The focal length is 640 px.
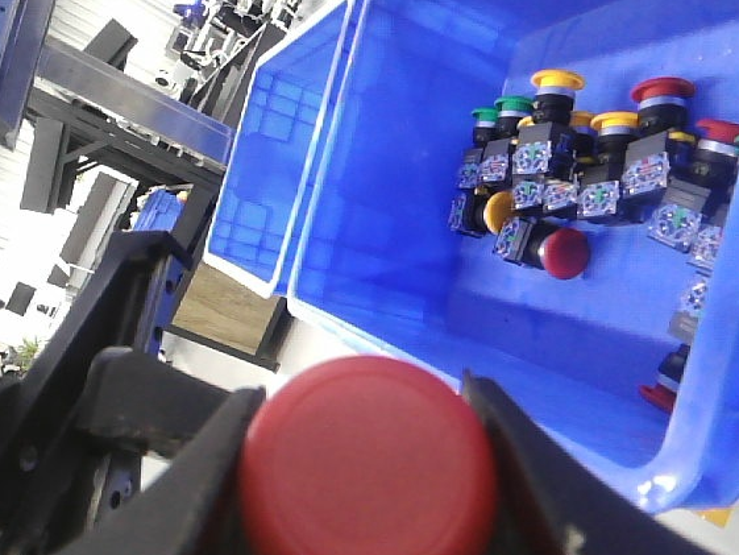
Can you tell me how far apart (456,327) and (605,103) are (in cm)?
22.9

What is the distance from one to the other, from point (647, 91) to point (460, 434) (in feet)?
1.251

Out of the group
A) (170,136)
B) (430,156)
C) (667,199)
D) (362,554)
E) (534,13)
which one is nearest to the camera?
(362,554)

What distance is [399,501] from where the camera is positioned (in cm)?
8.8

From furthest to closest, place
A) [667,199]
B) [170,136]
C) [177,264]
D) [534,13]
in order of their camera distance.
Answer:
[170,136] → [534,13] → [667,199] → [177,264]

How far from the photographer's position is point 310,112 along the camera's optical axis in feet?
3.293

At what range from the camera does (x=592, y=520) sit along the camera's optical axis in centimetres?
7.3

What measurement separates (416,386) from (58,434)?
0.355ft

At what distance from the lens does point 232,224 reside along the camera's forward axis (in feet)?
3.219

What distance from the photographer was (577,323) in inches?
17.98

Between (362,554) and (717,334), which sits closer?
(362,554)

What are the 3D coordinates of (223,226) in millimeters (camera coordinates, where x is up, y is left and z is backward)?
(78, 222, -976)

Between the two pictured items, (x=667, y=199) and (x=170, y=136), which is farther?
(x=170, y=136)

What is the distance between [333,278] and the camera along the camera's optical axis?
23.57 inches

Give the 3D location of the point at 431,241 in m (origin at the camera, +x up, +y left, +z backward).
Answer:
(0.035, -0.061, -0.633)

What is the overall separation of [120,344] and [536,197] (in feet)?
1.254

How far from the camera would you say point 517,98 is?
1.779ft

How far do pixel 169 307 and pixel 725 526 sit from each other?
30.2 centimetres

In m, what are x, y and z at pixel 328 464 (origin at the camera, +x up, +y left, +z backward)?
(-0.026, 0.006, -0.090)

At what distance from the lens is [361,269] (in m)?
0.609

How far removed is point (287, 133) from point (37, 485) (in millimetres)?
891

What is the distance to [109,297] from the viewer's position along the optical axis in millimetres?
165

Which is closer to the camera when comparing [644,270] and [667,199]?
[667,199]
